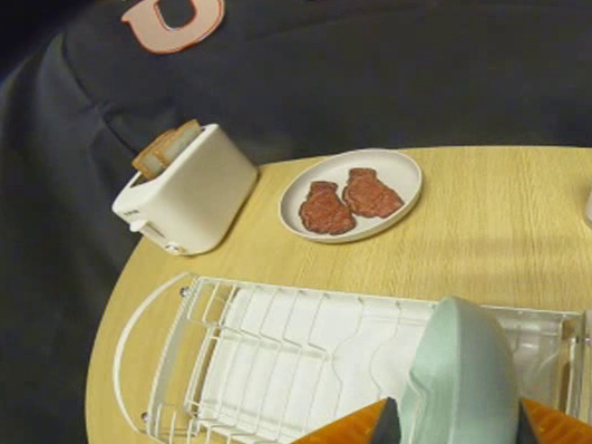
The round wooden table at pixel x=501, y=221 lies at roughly 366mm from the camera.
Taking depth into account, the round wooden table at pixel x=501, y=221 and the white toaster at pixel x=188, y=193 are 412mm apart.
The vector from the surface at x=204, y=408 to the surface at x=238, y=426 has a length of 60mm.
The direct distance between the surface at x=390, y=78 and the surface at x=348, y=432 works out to 541mm.
